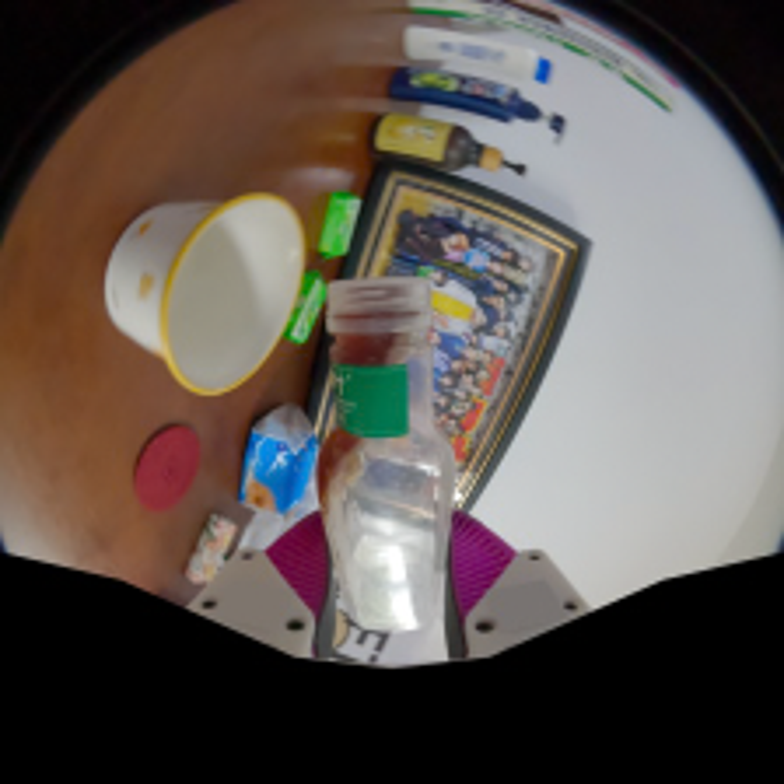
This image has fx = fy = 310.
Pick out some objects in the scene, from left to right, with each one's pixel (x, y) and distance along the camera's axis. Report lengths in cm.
red round coaster: [166, 467]; 20.4 cm
white bucket: [211, 288]; 13.5 cm
small patterned packet: [215, 544]; 29.4 cm
blue snack packet: [281, 456]; 35.3 cm
green small box: [313, 292]; 32.7 cm
green small box: [341, 218]; 30.9 cm
framed group photo: [505, 274]; 40.5 cm

